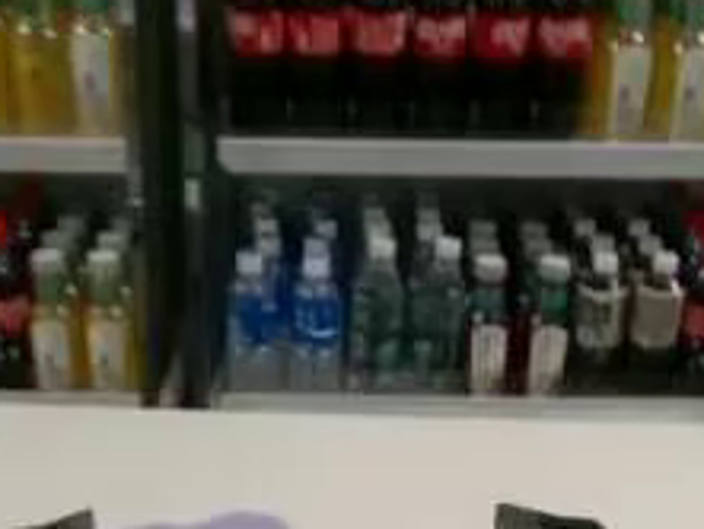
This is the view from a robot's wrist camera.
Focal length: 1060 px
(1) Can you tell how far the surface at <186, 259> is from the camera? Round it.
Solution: 1.26 m.
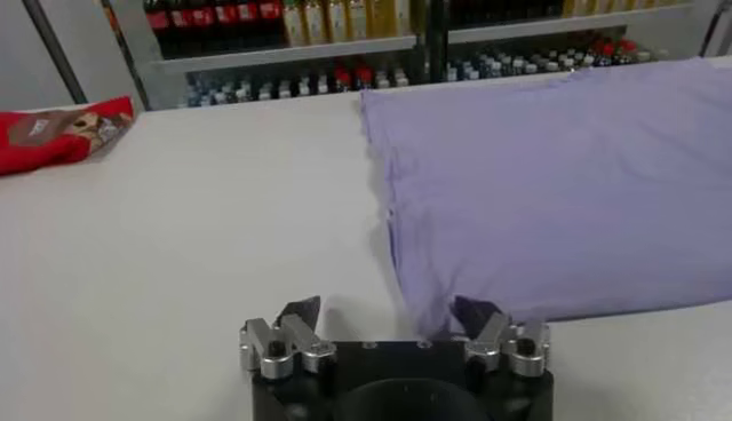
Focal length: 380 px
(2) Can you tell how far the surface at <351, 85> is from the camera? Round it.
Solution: 1.40 m.
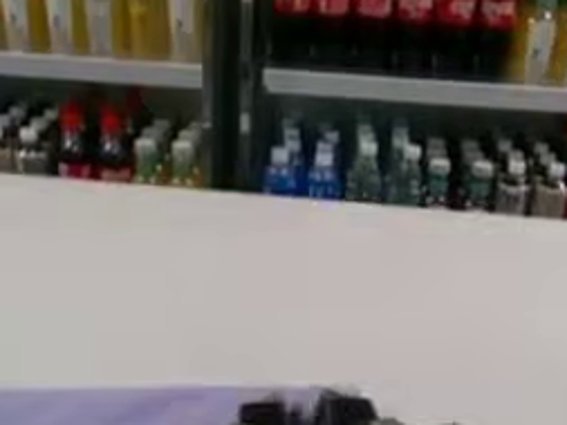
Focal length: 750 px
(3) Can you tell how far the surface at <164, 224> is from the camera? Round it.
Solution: 0.52 m.
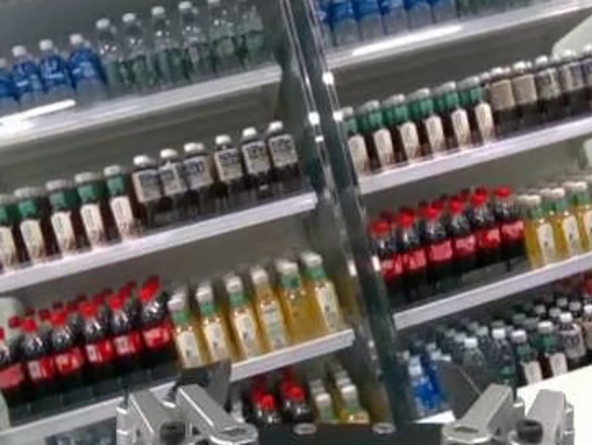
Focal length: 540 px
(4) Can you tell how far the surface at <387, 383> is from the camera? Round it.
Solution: 1.29 m.
